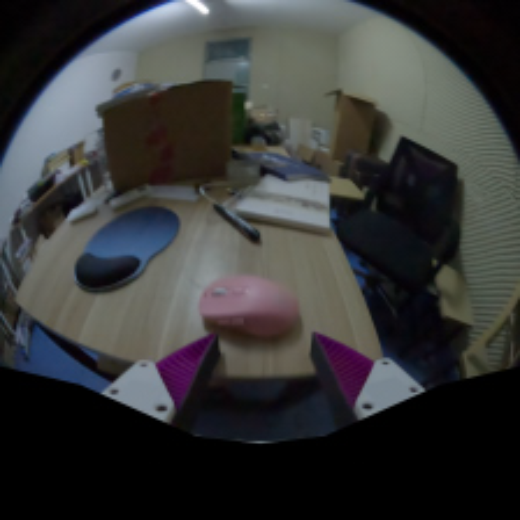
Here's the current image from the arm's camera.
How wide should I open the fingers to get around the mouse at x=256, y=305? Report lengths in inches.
2.4 inches

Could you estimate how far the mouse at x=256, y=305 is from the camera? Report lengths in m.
0.194 meters

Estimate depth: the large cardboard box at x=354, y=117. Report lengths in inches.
57.5 inches

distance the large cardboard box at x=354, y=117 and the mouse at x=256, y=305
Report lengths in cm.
213.3 centimeters

